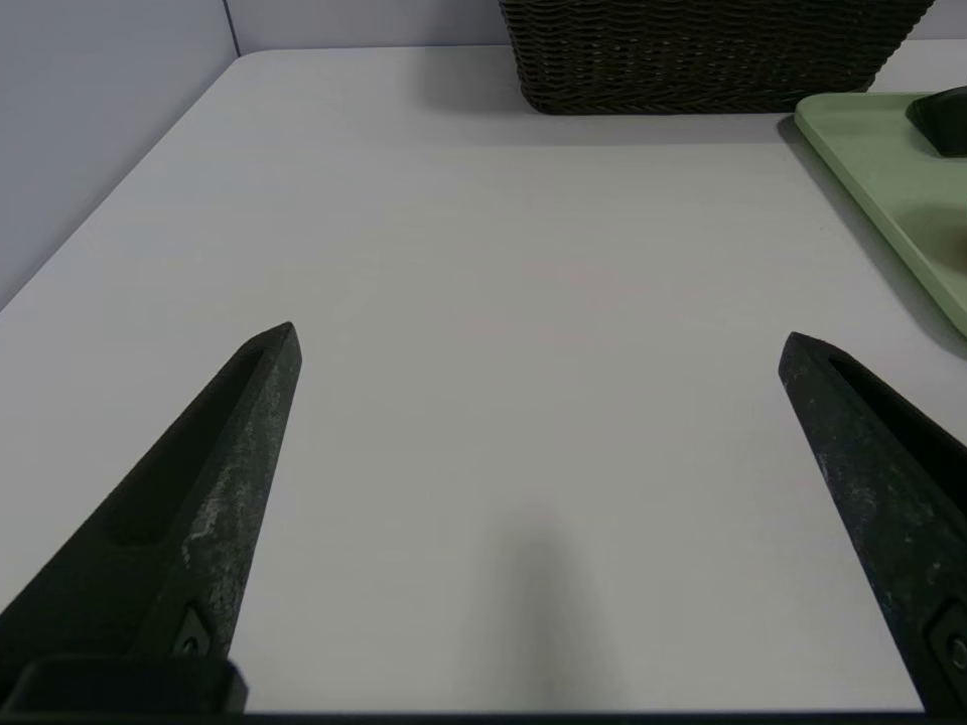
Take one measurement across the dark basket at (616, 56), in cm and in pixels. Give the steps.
Physical size ≈ 24.0 cm
Edge pixels: (516, 56), (888, 56)
Apparent size = 888 - 516 = 372 px
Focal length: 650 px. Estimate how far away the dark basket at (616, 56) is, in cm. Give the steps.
Depth = focal length · physical size / apparent size = 650 · 24.0 / 372 = 41.9 cm
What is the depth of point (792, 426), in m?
0.232
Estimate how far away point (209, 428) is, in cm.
9.3
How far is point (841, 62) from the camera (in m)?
0.412
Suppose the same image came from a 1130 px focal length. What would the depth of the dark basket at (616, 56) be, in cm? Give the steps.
Depth = focal length · physical size / apparent size = 1130 · 24.0 / 372 = 72.9 cm
